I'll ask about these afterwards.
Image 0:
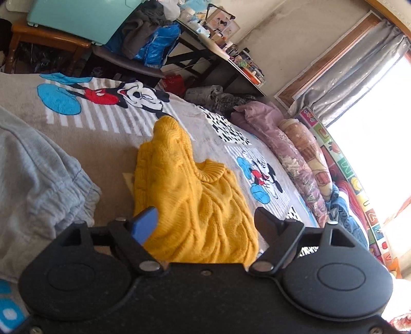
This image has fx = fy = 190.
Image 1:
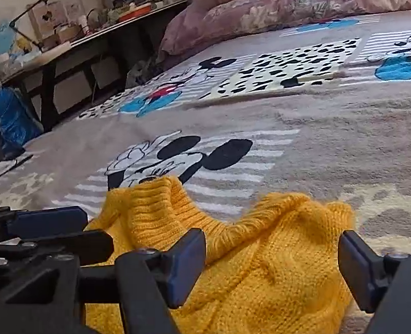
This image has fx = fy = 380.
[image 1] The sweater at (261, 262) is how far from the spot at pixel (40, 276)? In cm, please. 10.9 cm
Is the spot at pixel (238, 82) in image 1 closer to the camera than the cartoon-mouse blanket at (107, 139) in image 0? no
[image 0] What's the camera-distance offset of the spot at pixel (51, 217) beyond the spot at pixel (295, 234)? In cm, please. 3.3 cm
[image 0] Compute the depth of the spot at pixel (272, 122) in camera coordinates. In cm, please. 121.7 cm
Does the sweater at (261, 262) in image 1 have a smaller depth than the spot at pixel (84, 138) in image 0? yes
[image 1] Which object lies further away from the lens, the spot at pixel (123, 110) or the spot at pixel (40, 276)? the spot at pixel (123, 110)
